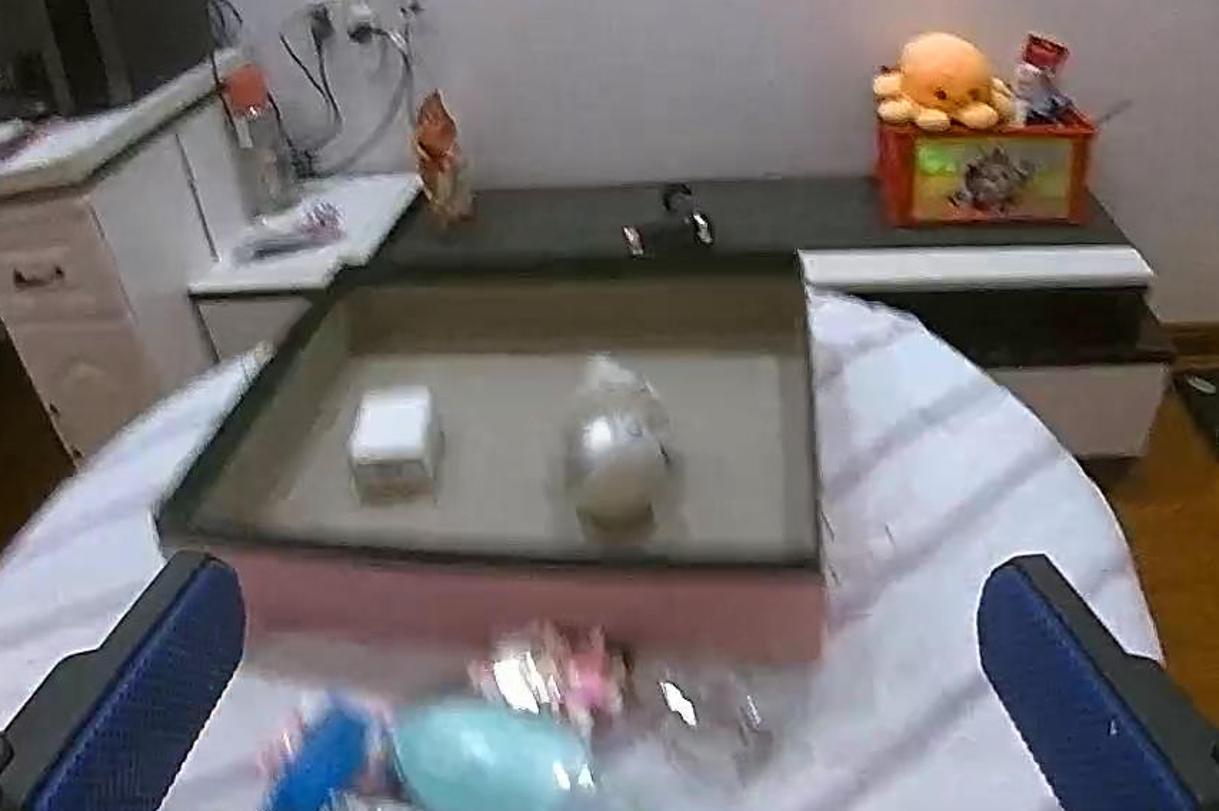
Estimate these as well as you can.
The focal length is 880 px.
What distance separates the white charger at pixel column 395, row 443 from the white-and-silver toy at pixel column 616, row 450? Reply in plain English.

Approximately 0.120 metres.

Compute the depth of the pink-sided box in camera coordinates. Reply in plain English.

About 0.316 metres from the camera.

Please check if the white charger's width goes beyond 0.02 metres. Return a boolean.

True

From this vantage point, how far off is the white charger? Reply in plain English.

About 0.420 metres.

